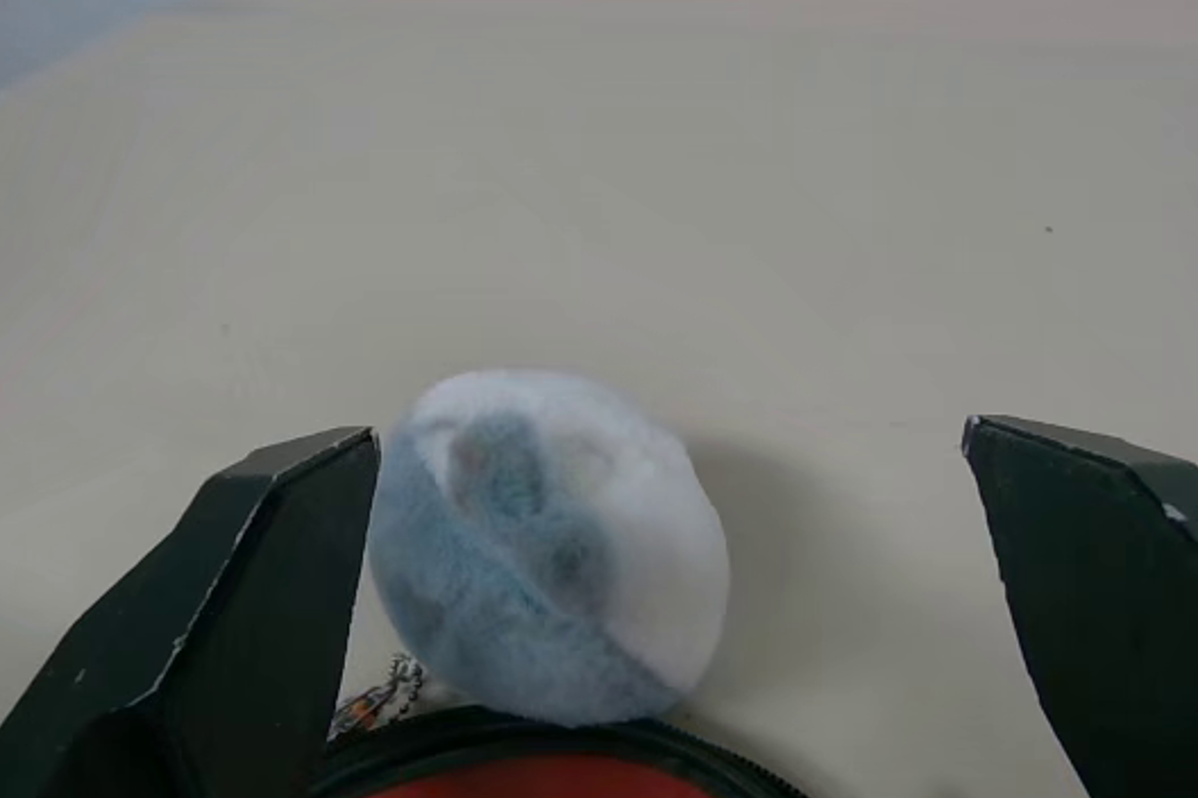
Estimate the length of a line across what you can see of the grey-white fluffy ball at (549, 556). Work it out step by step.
Real size ~ 6.5 cm
Edges: (523, 715), (579, 377)
Apparent size = sqrt((579 - 523)**2 + (715 - 377)**2) = 343 px
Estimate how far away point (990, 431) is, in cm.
9.7
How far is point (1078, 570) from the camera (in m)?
0.08
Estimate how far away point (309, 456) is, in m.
0.09
